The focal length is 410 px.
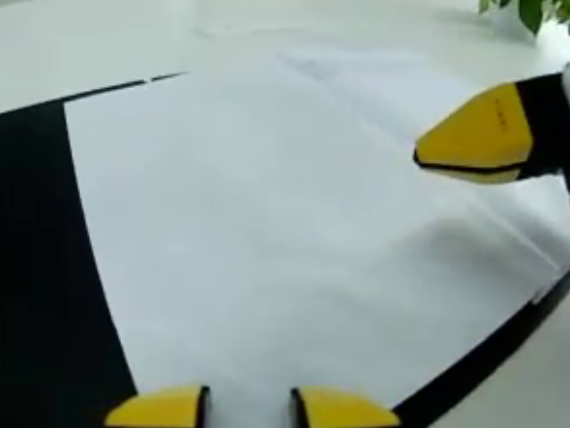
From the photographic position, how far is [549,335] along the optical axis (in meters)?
0.15

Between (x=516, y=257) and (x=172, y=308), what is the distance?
159 mm

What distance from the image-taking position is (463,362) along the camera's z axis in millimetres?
142

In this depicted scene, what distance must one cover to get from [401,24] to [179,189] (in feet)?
1.84

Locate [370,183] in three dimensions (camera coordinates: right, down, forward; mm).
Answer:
(46, -16, 216)

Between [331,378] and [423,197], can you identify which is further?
[423,197]

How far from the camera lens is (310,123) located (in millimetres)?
265

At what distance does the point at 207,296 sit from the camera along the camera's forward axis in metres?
0.15

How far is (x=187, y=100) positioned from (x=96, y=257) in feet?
0.53

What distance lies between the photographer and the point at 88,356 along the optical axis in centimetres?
12.9

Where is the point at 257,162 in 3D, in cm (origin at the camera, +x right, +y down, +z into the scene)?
(-1.5, -2.9, 22.8)

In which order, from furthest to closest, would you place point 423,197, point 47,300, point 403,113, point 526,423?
point 403,113 → point 423,197 → point 47,300 → point 526,423

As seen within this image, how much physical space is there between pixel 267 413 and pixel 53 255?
0.383 ft

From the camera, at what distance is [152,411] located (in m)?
0.09

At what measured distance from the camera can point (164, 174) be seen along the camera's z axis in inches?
8.44

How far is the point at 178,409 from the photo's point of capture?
94 mm

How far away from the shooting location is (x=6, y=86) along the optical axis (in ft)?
1.02

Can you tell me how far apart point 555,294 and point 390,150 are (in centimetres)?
12.9

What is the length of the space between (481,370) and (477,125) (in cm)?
9.5

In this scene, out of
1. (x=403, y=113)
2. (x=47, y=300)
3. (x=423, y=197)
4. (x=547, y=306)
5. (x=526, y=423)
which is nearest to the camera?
(x=526, y=423)

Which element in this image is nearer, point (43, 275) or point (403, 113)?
point (43, 275)

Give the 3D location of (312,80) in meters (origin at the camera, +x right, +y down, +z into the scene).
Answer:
(0.023, -0.107, 0.318)

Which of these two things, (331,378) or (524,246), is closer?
(331,378)
